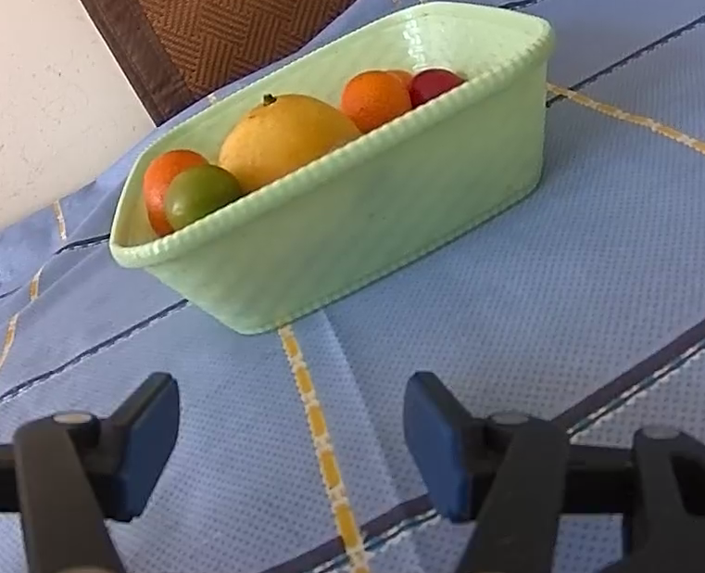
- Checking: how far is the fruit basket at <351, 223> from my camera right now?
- Roughly 8.6 inches from the viewpoint.
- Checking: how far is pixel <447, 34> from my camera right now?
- Roughly 12.4 inches from the viewpoint.
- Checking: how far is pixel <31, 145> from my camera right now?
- Roughly 19.3 inches from the viewpoint.
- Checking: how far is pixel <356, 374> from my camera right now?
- Roughly 8.0 inches from the viewpoint.
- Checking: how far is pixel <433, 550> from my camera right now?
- Roughly 5.7 inches from the viewpoint.
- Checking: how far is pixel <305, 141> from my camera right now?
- Roughly 9.6 inches from the viewpoint.
